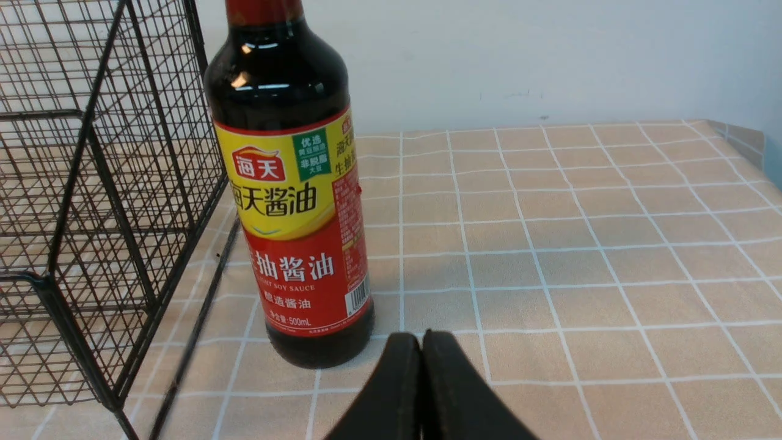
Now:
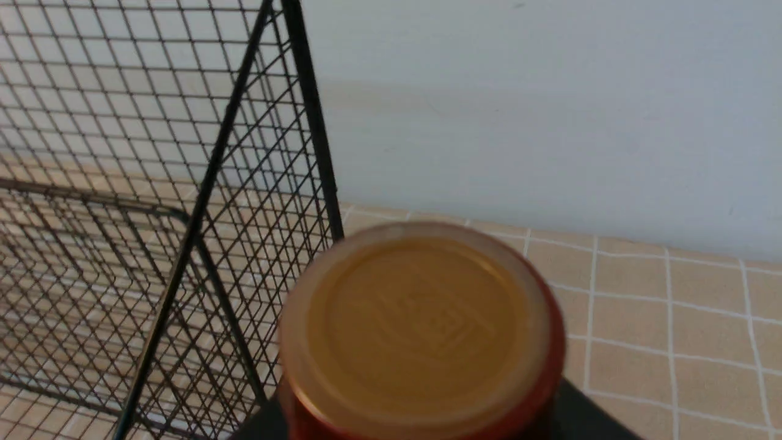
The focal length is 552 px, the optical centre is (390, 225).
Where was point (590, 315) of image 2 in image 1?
[399, 169]
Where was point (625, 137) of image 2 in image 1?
[399, 43]
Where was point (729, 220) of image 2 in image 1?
[483, 98]
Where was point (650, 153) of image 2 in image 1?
[419, 53]
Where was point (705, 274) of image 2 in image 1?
[475, 136]
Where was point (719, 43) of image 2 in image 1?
out of view
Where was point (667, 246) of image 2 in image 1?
[449, 128]
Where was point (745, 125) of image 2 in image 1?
[470, 20]
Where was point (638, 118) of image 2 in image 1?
[403, 26]
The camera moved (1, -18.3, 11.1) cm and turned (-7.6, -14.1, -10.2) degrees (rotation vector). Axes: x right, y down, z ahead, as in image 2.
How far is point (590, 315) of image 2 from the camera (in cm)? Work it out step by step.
Match in image 1: (399, 169)
Lens distortion: small
Without the rotation = (399, 169) rotated by (7.6, 14.1, 10.2) degrees = (557, 105)
Disparity in y = 105 - 315 = -210 px
Pixels from centre = 105 - 225 = -120 px
Depth = (focal length * move down - pixels from centre * move ahead) / disparity = (552 * (-18.3) - (-120) * 11.1) / (-210) = (-10101.6 - (-1332)) / (-210) = -8769.6 / (-210) = 41.8 cm
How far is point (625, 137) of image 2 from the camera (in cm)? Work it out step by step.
Match in image 1: (399, 43)
Lens distortion: small
Without the rotation = (399, 43) rotated by (7.6, 14.1, 10.2) degrees = (585, -35)
Disparity in y = -35 - 137 = -172 px
Pixels from centre = -35 - 225 = -260 px
Depth = (focal length * move down - pixels from centre * move ahead) / disparity = (552 * (-18.3) - (-260) * 11.1) / (-172) = (-10101.6 - (-2886)) / (-172) = -7215.6 / (-172) = 42.0 cm
